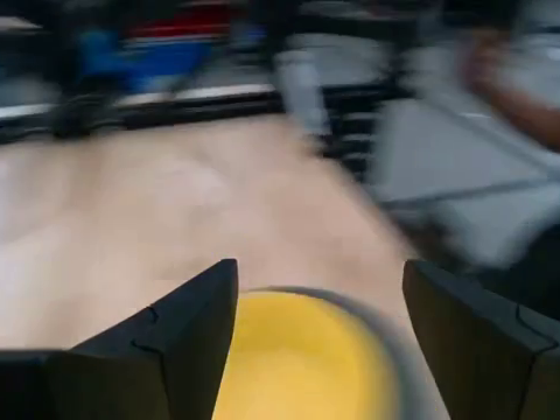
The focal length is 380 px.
Prompt: In the actual world, pixel 109,345 is how far from pixel 244,98? No need to be exact. Say it as you would aloud.
Response: seven hundred sixteen millimetres

Prompt: Tell me how far into the scene pixel 244,98 sits, measured from the camera. No need to be exact. Say it as you would aloud.
Response: seven hundred thirty-five millimetres

Prompt: i need the depth for pixel 522,380
No need to be exact. Say it as you would aloud.
Response: sixty millimetres

